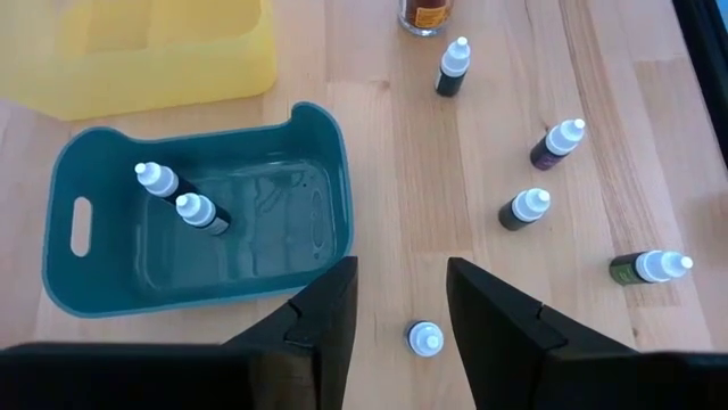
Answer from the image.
est. distance the loose bottle near (424,339) to the teal tray near (273,216) (cm) ... 12.5
the teal tray near (273,216) camera depth (cm) ... 24.7
distance between point (329,99) and point (555,146) (cm) ... 15.8
distance camera to the loose bottle near (424,339) (cm) ... 18.8
nearest to cam (point (189,27)|point (555,146)) ... point (555,146)
point (372,42) depth estimate (cm) ... 28.6
point (329,99) z-depth (cm) ... 27.3
point (706,319) camera range (cm) ... 23.1
